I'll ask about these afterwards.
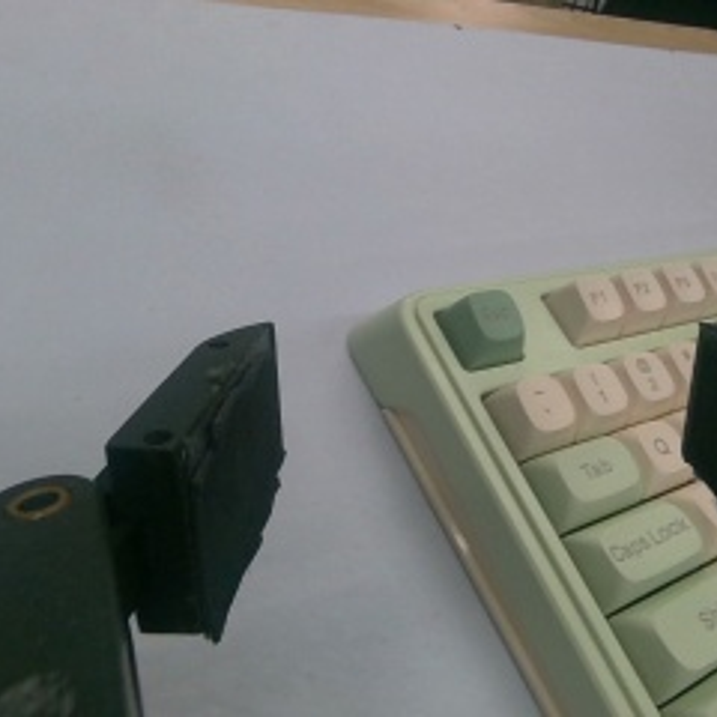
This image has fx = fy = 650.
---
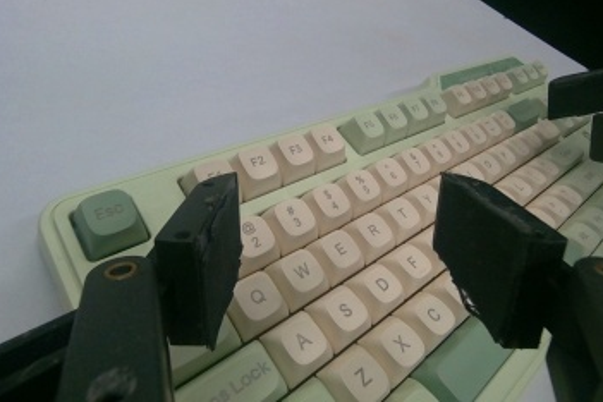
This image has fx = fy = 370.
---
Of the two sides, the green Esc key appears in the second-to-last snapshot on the right.
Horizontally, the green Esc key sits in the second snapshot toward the left.
